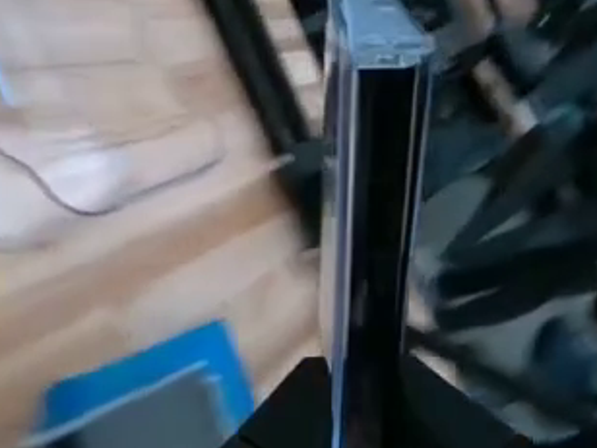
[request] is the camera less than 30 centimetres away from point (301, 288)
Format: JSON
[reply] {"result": false}
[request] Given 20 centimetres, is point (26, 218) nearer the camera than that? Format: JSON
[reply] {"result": false}
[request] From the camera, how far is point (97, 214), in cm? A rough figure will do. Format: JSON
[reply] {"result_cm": 48}
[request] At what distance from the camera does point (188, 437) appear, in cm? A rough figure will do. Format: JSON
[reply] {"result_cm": 41}
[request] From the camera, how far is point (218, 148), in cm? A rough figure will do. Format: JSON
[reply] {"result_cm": 63}
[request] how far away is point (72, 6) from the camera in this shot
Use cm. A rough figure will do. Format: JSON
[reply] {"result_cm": 54}
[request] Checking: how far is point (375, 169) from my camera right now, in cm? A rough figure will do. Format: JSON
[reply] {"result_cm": 7}
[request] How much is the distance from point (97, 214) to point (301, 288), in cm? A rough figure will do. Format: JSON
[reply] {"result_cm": 25}
